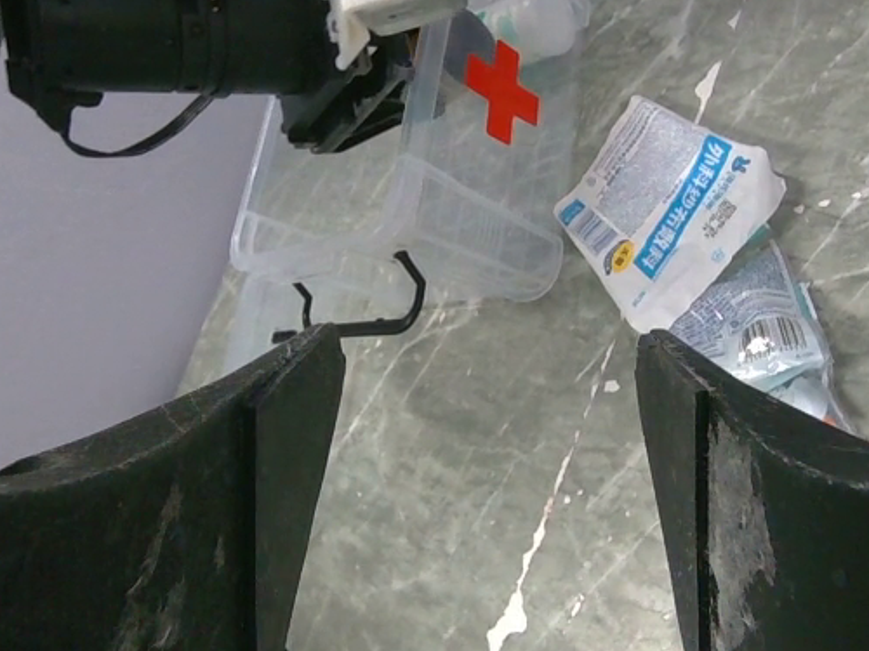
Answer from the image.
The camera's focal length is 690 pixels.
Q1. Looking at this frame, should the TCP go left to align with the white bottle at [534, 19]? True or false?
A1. false

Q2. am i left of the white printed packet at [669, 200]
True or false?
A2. true

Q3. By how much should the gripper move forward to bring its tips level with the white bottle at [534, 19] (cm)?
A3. That'd be 28.0 centimeters.

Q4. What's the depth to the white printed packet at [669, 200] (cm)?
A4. Estimated at 32.6 centimeters.

